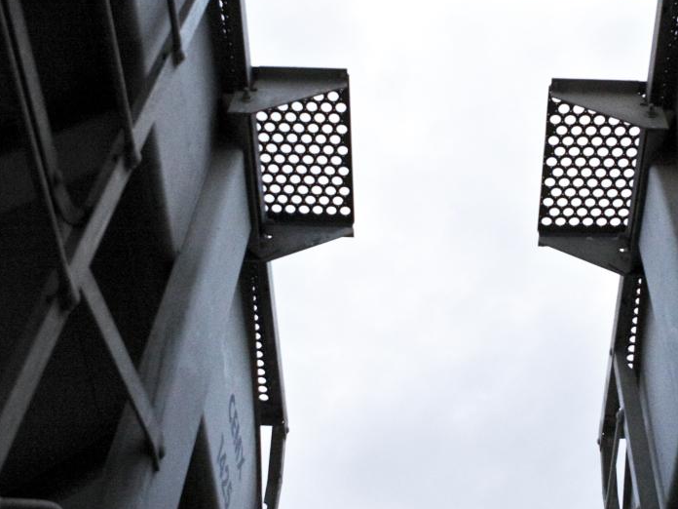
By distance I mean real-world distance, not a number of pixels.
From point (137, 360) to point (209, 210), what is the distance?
0.98m

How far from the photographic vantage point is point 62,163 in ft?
14.7

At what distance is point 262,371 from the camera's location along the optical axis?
7.07 metres

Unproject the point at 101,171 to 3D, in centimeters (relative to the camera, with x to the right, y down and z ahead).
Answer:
(-90, -33, 403)

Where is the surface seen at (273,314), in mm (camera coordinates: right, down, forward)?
(-417, 378, 6811)

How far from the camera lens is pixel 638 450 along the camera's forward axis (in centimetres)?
623

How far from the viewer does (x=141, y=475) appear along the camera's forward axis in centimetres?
437

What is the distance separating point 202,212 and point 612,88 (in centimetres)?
241

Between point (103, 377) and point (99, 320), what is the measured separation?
1.62 meters

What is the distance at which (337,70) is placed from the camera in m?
5.92

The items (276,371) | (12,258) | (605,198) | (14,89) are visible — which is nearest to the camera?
(14,89)

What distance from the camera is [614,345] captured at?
21.6 feet

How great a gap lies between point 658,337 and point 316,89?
244 centimetres

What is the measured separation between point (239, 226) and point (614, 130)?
87.6 inches

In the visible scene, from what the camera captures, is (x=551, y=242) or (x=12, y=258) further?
(x=551, y=242)

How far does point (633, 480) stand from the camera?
249 inches

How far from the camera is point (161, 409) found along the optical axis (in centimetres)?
457

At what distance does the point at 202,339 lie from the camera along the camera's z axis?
5125 mm

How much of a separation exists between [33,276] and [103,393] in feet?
2.86

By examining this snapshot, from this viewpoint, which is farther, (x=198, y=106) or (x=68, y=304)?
(x=198, y=106)

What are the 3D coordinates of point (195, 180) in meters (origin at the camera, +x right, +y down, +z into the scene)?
(-0.74, -0.39, 5.44)

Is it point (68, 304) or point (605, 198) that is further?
point (605, 198)

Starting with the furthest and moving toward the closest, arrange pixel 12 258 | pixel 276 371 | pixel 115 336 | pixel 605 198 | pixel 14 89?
pixel 276 371
pixel 605 198
pixel 12 258
pixel 115 336
pixel 14 89
